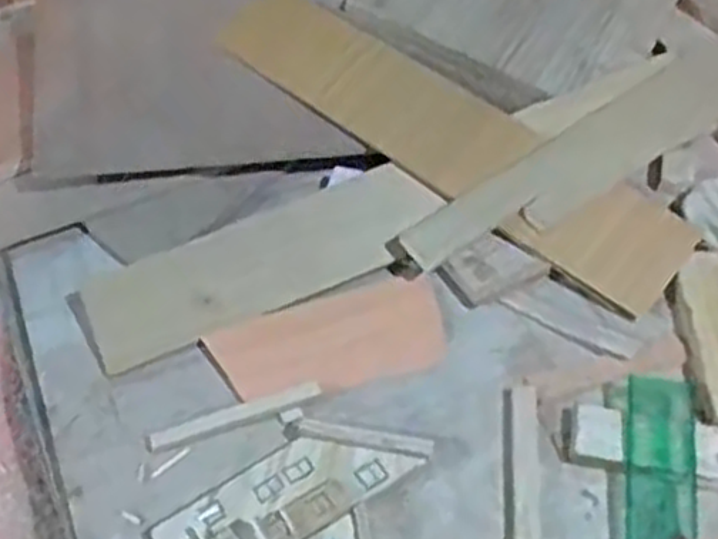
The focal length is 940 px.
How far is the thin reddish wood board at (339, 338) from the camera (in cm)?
75.7
